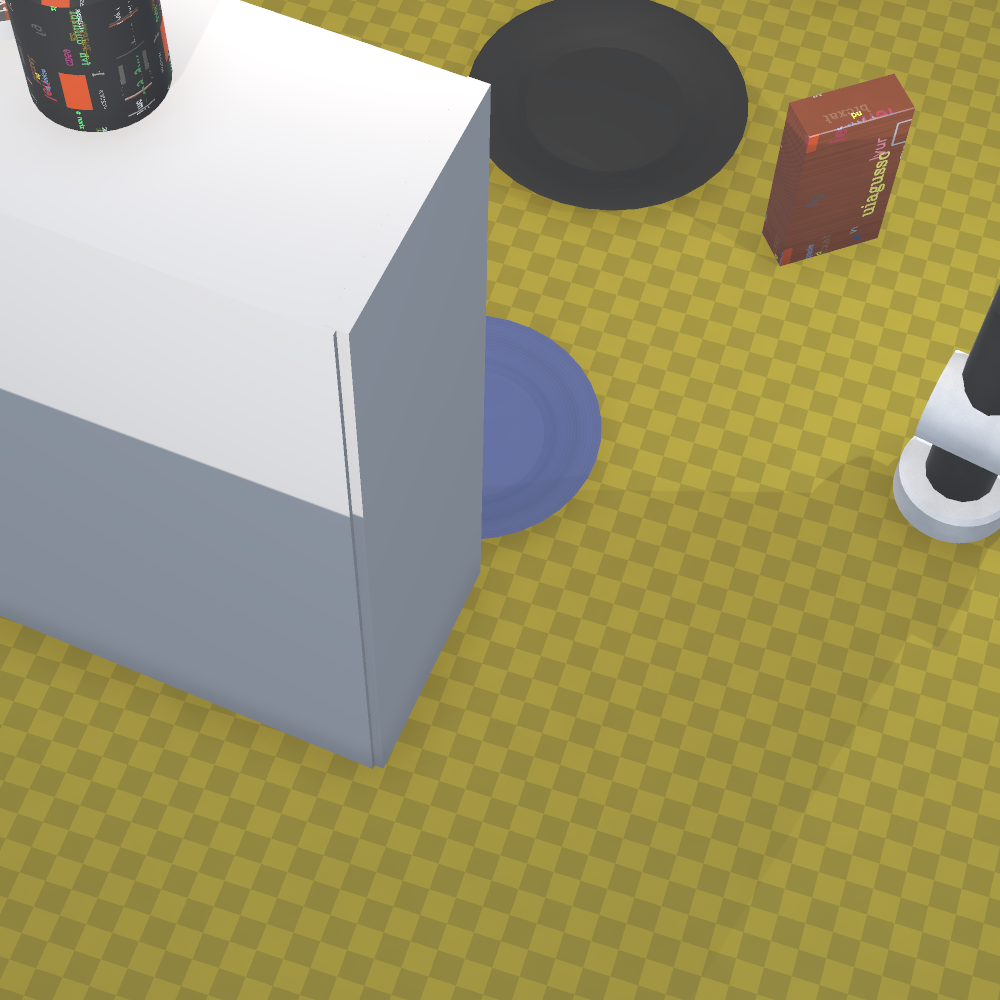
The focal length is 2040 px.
the box at pixel column 836, row 168 to the plate at pixel column 611, row 102 straight line	0.3 m.
est. distance the spot at pixel column 218, row 85 to the spot at pixel column 817, row 720	0.7 m.
3D dist the spot at pixel column 187, row 113 to the spot at pixel column 708, row 962	0.7 m.
the spot at pixel column 187, row 113 distance to camera	1.1 m.
the plate at pixel column 611, row 102 minus the spot at pixel column 817, row 720 depth	0.3 m.
camera-to-spot at pixel column 218, row 85 distance	1.1 m.
farther of the spot at pixel column 333, row 412 and the box at pixel column 836, row 168	The box at pixel column 836, row 168.
